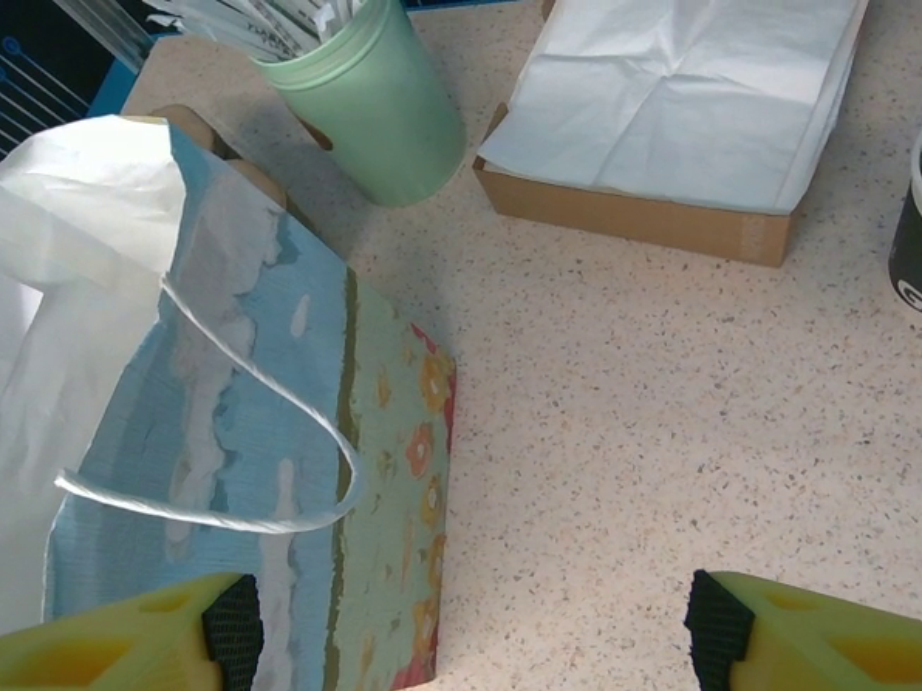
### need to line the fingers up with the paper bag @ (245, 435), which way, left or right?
Left.

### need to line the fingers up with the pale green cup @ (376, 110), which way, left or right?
Left.

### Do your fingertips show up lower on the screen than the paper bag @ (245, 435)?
Yes.

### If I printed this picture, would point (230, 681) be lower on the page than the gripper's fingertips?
Yes.

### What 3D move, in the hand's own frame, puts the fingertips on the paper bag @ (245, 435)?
8.7 centimetres to the left, then 5.3 centimetres down, then 13.3 centimetres forward.

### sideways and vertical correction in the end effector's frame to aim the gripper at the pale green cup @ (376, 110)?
6.3 centimetres to the left, then 5.3 centimetres up.

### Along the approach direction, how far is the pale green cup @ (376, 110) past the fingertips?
Roughly 38.7 centimetres.

